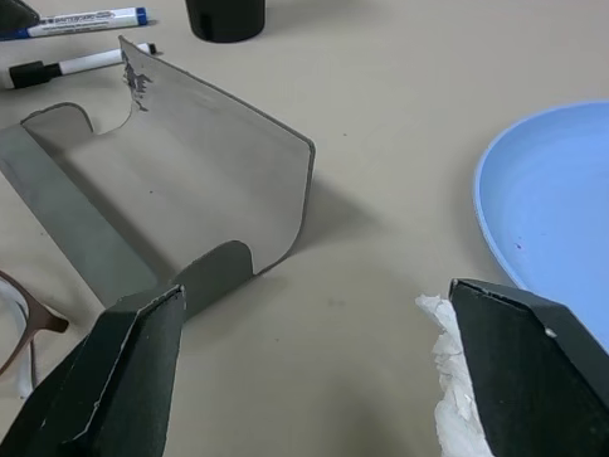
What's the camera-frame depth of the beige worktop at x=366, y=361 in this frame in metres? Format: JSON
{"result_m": 0.179}
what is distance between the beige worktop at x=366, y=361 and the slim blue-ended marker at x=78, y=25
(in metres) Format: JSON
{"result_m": 0.359}
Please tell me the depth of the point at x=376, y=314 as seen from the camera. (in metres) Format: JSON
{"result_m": 0.194}
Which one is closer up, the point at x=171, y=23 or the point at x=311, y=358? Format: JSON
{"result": "point at x=311, y=358"}
